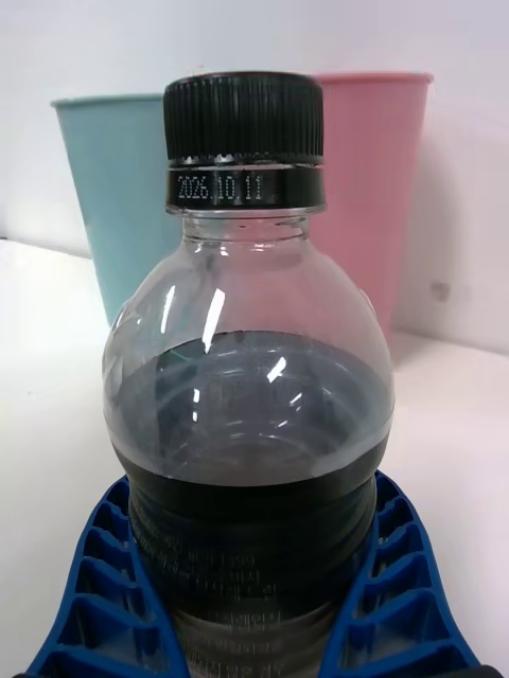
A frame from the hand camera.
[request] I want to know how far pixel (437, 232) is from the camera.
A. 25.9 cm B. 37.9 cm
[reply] B
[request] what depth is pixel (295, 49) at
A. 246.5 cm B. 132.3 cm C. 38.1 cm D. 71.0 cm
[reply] C
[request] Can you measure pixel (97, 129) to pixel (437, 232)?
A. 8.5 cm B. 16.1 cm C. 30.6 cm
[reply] C
